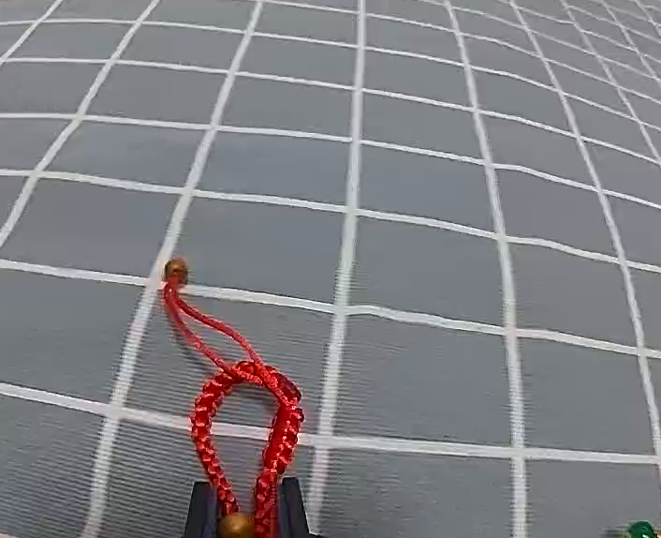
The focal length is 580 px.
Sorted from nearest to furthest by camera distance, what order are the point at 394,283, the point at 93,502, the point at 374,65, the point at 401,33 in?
the point at 93,502 → the point at 394,283 → the point at 374,65 → the point at 401,33

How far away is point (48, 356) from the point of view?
12.9cm

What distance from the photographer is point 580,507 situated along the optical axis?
0.129 m

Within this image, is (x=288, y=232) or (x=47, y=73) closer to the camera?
(x=288, y=232)

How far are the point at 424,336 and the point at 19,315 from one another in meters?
0.108

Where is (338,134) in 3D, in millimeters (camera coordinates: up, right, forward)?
(48, 4, 204)

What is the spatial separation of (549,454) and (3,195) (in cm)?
17.7

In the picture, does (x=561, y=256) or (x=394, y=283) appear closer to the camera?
(x=394, y=283)

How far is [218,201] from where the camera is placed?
0.172 m

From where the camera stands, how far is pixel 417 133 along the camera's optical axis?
0.213m

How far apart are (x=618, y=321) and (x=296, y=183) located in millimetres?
114

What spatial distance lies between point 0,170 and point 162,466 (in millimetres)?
118

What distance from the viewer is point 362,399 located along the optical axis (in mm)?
138

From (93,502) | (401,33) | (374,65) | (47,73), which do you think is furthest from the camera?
(401,33)

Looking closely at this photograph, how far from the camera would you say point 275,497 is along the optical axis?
104mm

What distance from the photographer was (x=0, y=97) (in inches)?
7.62

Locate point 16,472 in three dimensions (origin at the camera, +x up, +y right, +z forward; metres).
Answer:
(-0.044, -0.070, 0.109)

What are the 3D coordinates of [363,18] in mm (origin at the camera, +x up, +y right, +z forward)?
(127, 20, 273)

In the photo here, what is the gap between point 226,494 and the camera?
11.4 cm

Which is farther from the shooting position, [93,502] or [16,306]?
[16,306]

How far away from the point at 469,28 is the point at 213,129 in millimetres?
172

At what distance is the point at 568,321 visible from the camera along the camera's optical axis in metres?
0.167

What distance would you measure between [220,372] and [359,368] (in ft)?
0.114
